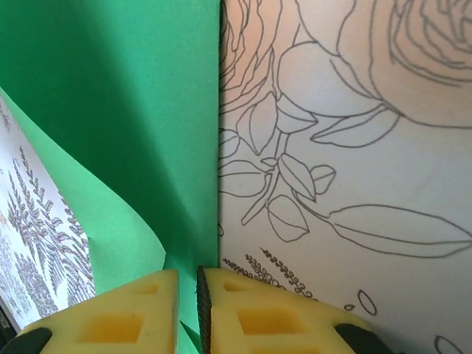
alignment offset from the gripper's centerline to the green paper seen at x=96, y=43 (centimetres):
left by 2.3 / up by 5.7
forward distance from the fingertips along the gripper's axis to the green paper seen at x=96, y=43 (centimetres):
1.9
